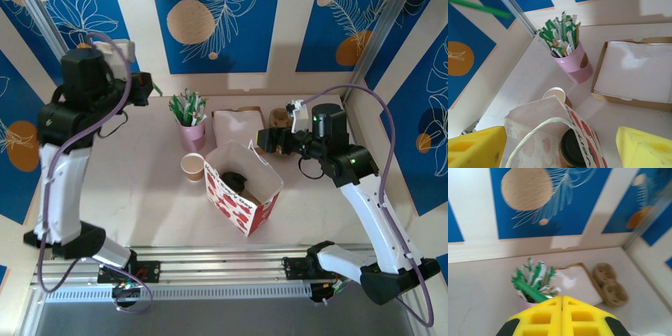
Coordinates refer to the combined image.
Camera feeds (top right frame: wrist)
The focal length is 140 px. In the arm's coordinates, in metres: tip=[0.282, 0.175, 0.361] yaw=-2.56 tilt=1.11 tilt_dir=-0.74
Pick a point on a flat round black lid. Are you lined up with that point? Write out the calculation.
Flat round black lid: pixel (573, 152)
Spot straight below the gripper: (620, 164)
Offset right in the picture ≈ -0.080 m
Offset up in the picture ≈ 0.018 m
Picture right, in the arm's axes = (cos(yaw), sin(yaw)) = (cos(-2.56), sin(-2.56)) = (-0.836, -0.549)
Picture up, in the arm's axes = (-sin(yaw), cos(yaw)) = (0.549, -0.836)
Move = offset right × picture right + offset up × picture up = -0.080 × (-0.836, -0.549) + 0.018 × (0.549, -0.836) = (0.077, 0.029) m
New position = tip + move = (0.282, 0.175) + (0.077, 0.029) = (0.359, 0.204) m
Distance to move = √(0.077² + 0.029²) = 0.082 m
Lined up (within 0.02 m)? 0.082 ≥ 0.02, so no
